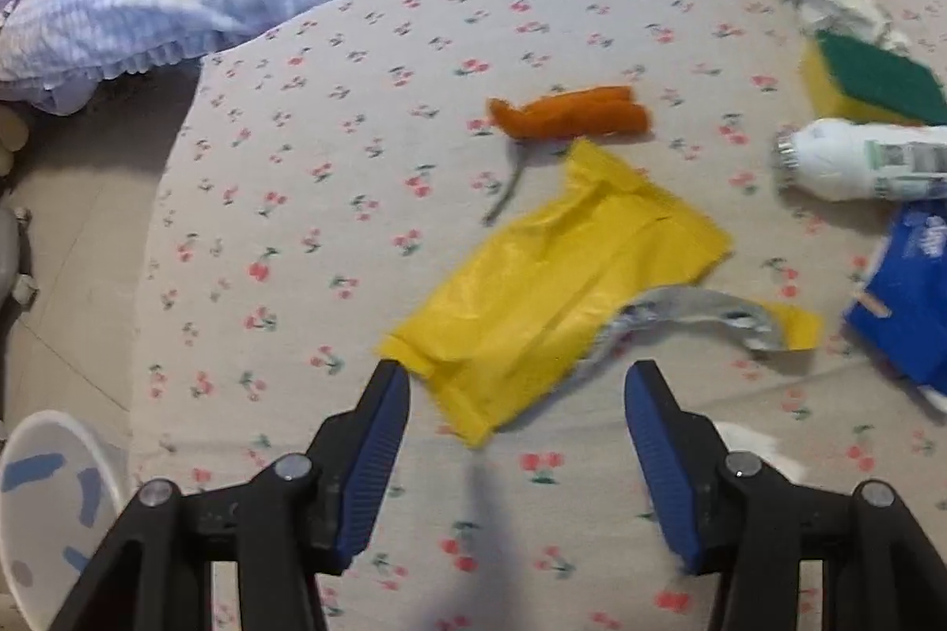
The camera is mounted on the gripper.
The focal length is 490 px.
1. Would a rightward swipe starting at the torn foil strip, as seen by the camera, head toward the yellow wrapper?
no
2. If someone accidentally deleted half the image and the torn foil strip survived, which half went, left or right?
left
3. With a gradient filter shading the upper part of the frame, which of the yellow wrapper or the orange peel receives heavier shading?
the orange peel
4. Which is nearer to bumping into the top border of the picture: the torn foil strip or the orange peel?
the orange peel
